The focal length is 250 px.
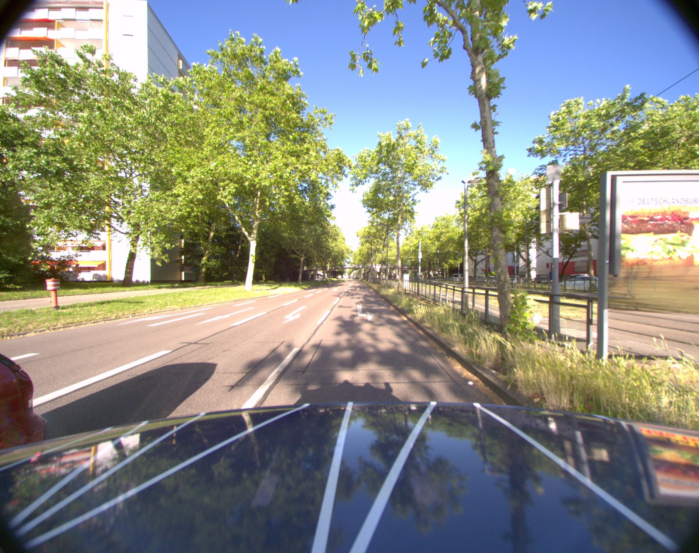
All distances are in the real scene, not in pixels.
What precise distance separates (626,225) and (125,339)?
37.3 feet

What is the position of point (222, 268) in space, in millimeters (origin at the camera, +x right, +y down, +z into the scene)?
(-19536, -1573, 37348)

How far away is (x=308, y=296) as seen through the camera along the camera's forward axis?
844 inches

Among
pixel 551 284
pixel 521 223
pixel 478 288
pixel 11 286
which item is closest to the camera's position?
pixel 521 223

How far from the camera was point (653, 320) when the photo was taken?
10.3 ft

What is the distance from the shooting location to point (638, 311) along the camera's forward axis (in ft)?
10.4

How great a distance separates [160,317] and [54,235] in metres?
11.0

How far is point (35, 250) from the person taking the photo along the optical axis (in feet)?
46.6

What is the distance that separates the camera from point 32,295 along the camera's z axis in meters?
13.6

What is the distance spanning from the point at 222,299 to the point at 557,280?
1800 cm

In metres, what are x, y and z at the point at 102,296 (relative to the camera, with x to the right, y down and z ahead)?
(-15.28, 1.09, 15.11)

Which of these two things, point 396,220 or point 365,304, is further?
point 396,220

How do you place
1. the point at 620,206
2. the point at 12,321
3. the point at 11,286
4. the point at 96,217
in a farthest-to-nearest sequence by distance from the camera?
1. the point at 96,217
2. the point at 11,286
3. the point at 12,321
4. the point at 620,206

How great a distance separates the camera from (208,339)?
718cm

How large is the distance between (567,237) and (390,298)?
9.61 meters

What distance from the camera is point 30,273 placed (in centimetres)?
1501

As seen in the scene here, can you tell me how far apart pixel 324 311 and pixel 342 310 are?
894 millimetres

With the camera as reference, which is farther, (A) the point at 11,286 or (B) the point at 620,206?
(A) the point at 11,286

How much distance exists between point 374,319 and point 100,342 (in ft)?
27.6

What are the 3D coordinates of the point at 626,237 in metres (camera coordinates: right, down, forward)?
(3.62, -0.55, 3.22)

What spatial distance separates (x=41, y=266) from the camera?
1481cm

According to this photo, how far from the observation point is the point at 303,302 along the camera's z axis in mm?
16662
